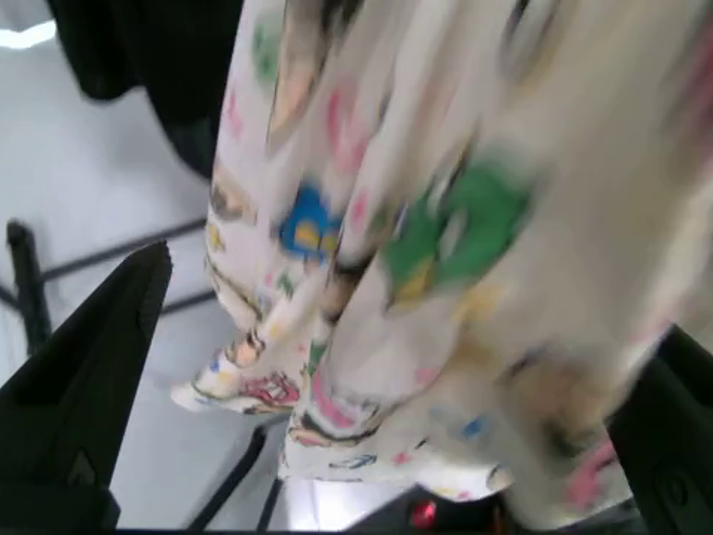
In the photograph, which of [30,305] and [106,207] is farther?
[106,207]

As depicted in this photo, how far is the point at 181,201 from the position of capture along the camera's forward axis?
96.6 centimetres

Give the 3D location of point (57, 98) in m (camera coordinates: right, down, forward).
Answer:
(-0.672, -0.380, 1.029)

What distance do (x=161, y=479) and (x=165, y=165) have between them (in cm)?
61.7

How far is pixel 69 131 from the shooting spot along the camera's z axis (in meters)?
1.00

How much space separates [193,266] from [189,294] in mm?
59

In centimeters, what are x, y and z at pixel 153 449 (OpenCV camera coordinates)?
(-33.1, 29.8, 76.2)

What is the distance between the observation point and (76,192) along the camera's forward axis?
94.0cm

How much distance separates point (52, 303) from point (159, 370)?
0.24 meters

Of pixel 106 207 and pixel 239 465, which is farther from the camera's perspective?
pixel 106 207

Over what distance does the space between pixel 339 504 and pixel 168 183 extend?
717 mm

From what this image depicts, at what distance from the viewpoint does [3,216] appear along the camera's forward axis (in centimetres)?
89.8

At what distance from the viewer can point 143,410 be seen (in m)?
0.79

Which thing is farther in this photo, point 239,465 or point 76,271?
point 76,271

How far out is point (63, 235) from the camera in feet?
2.94

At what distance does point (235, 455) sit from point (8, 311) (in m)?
0.49

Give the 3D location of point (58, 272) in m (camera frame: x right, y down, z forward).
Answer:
(-0.560, 0.010, 0.863)

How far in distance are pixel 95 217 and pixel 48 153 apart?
0.20 m

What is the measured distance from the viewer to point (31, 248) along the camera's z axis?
0.87m

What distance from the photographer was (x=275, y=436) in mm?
801

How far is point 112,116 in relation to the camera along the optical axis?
1033mm
